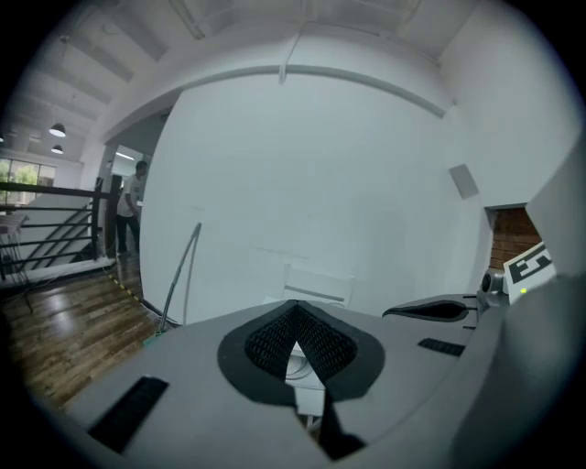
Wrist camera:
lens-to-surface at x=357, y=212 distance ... 633 mm
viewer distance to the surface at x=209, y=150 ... 686 mm
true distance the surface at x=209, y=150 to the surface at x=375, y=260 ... 1127 mm
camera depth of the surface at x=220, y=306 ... 721 mm
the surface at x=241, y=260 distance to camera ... 693 mm
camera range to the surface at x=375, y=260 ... 632 mm
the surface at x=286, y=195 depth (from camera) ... 660 mm
